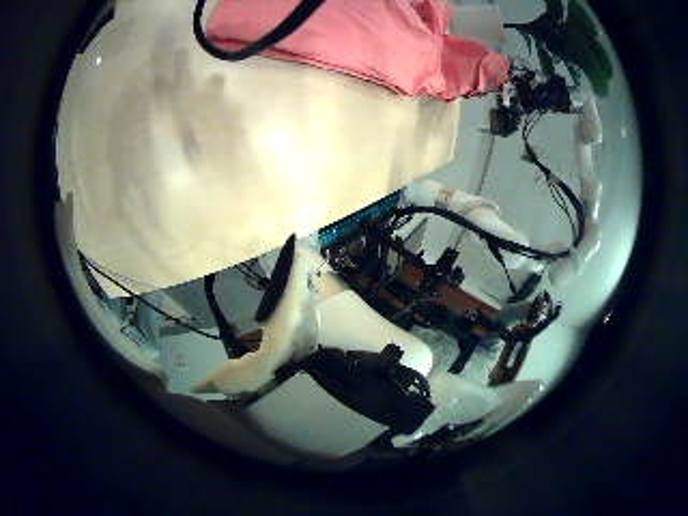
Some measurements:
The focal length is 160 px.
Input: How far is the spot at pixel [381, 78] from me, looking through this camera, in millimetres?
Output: 246 mm.
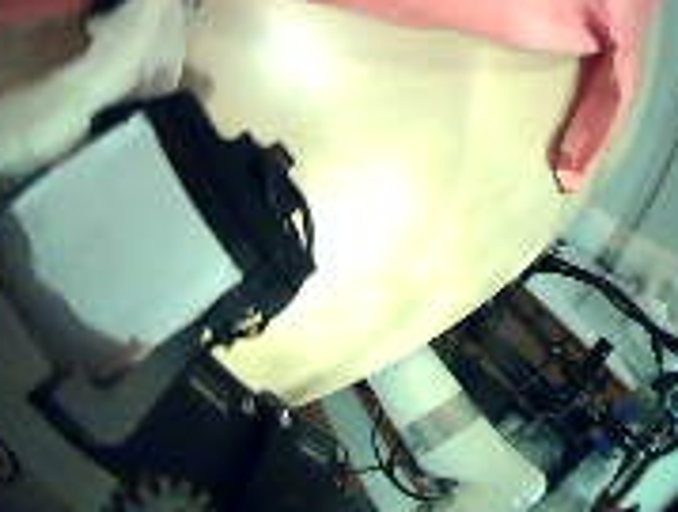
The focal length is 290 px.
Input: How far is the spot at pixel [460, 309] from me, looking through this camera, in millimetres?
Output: 330 mm.
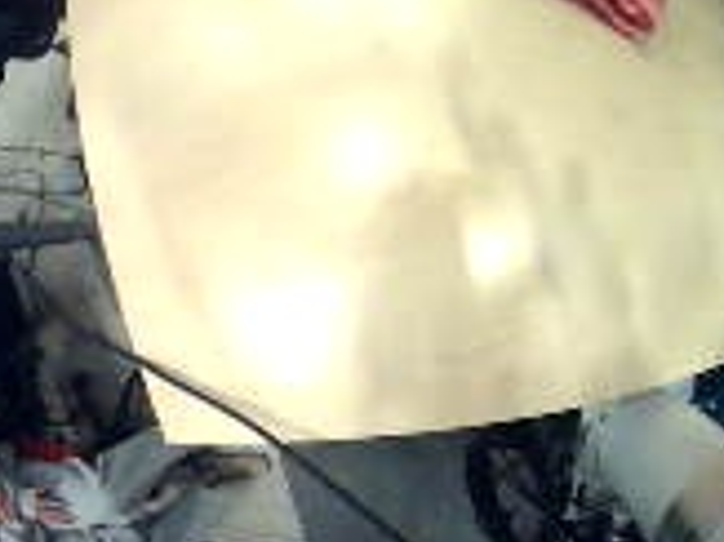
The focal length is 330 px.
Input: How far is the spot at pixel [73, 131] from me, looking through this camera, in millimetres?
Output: 1013 mm.
